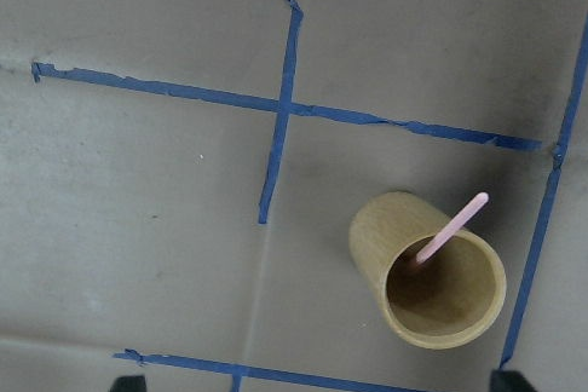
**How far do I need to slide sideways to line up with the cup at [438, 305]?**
I'd say 11.0 centimeters right.

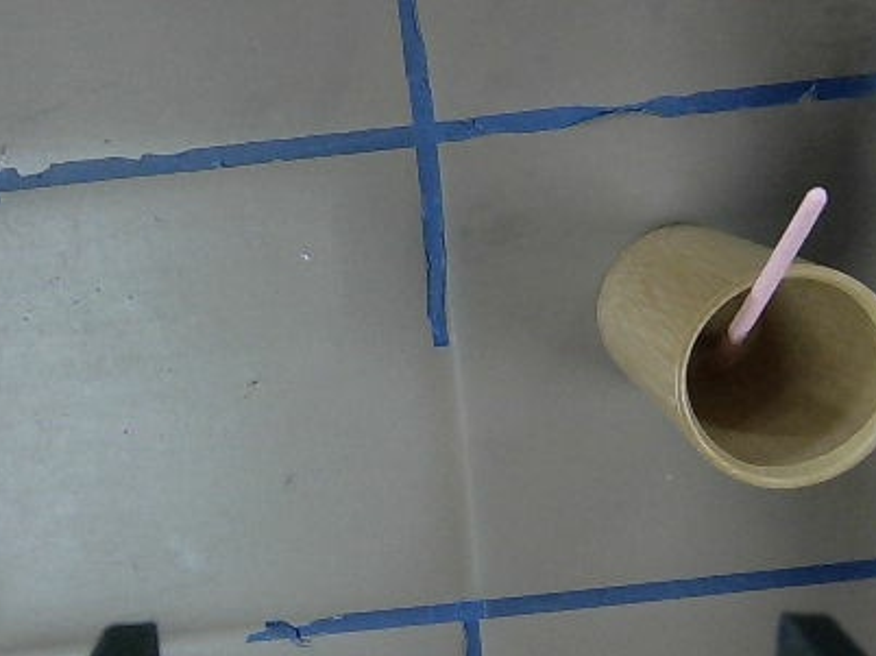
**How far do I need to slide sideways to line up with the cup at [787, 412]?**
I'd say 15.0 centimeters right.

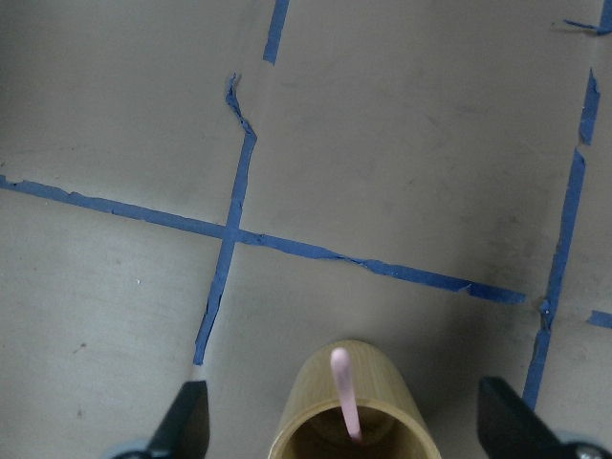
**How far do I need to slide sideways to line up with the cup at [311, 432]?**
I'd say 1.0 centimeters left.

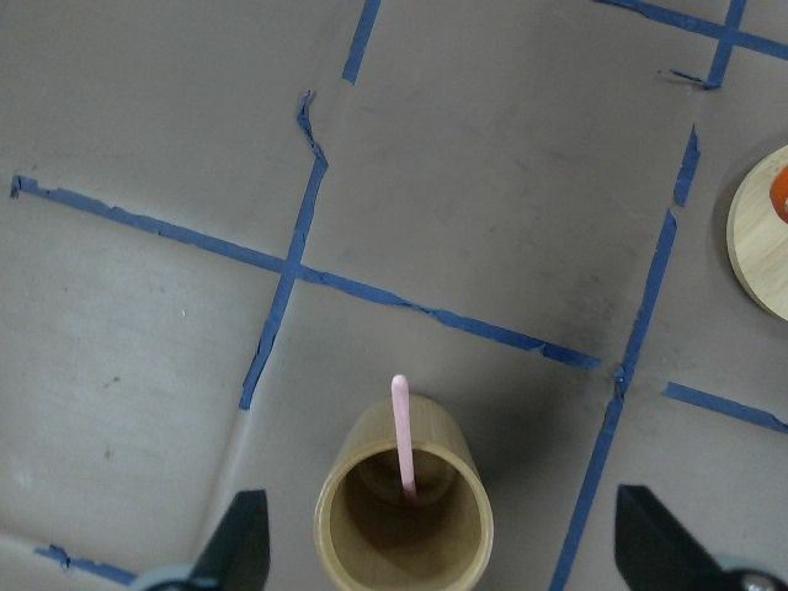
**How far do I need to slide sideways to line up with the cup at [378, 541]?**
I'd say 2.3 centimeters left.

